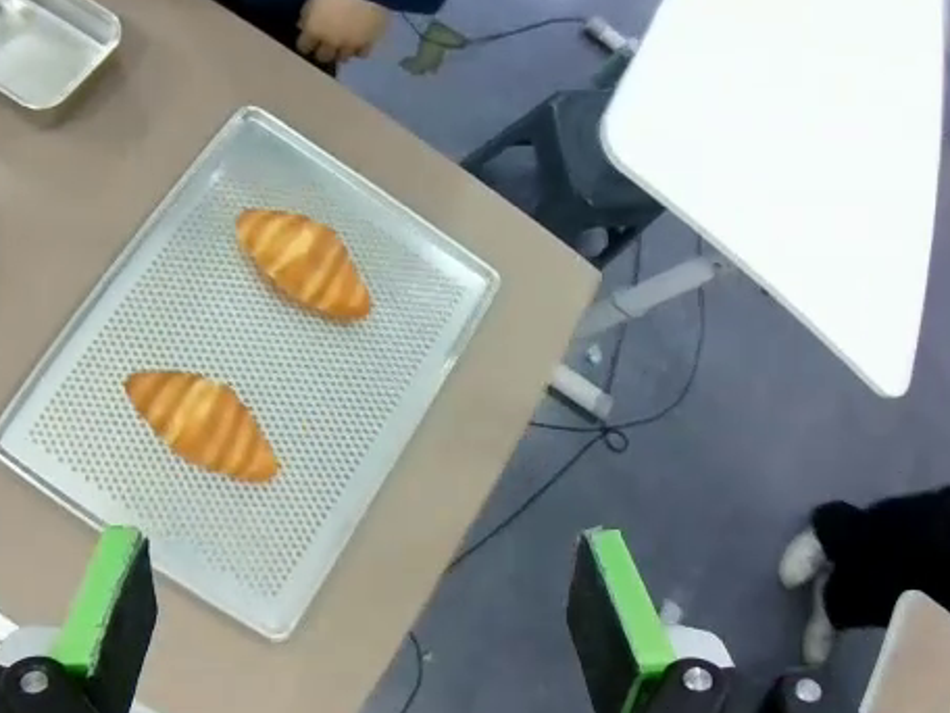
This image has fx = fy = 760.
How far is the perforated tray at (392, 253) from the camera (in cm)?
68.3
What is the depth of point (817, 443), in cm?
188.1
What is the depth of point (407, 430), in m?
0.69
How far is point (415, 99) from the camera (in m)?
1.81
